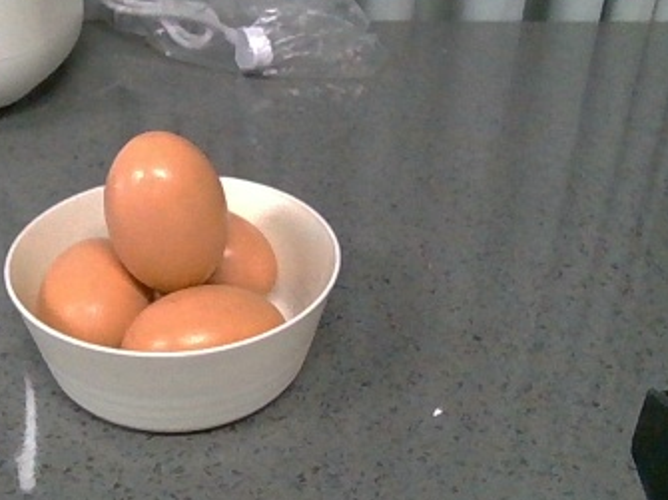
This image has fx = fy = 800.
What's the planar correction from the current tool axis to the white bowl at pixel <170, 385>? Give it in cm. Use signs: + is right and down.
[-2.8, 9.3]

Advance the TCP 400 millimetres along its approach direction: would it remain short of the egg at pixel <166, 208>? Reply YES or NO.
NO

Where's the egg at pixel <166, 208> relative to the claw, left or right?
left

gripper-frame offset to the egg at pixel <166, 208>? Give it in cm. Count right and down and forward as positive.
[-3.1, 5.4, 15.6]

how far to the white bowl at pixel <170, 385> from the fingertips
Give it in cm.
14.9

